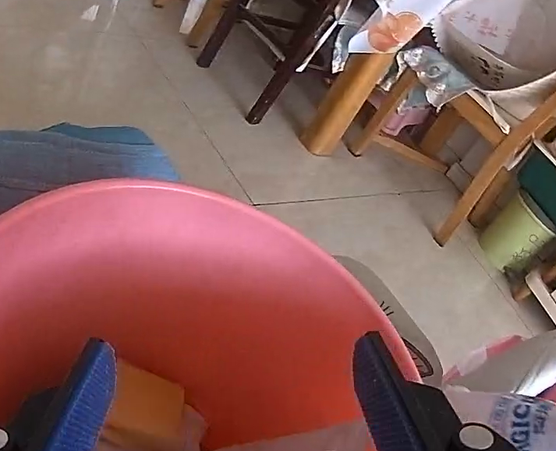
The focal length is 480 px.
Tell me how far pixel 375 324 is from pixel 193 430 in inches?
5.33

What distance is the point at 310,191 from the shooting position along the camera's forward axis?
4.214 ft

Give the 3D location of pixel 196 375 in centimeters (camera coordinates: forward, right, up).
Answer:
(28.1, -4.9, -9.3)

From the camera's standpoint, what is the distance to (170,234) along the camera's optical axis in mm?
228

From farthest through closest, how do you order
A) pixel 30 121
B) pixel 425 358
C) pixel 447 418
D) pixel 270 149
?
pixel 270 149
pixel 30 121
pixel 425 358
pixel 447 418

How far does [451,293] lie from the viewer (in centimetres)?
129.8

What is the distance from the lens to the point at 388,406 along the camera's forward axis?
0.095m

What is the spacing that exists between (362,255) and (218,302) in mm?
979

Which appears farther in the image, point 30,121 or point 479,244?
point 479,244

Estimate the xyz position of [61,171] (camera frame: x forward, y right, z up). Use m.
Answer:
(0.245, -0.119, 0.030)

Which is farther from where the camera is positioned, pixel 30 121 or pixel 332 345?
pixel 30 121

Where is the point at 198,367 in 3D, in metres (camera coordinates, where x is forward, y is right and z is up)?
(0.278, -0.047, -0.086)

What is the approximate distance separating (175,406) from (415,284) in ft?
3.448

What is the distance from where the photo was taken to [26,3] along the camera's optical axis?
1.310 metres

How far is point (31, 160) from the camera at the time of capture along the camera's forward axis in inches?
9.21

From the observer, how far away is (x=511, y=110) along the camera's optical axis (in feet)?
4.031

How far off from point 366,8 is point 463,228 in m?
0.865

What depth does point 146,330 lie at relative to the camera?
0.263 metres

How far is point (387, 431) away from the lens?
9.5cm

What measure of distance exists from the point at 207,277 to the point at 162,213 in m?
0.045

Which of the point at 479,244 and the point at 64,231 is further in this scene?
the point at 479,244

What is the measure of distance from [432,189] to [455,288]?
500 millimetres

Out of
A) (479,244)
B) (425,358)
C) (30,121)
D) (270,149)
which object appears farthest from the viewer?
(479,244)
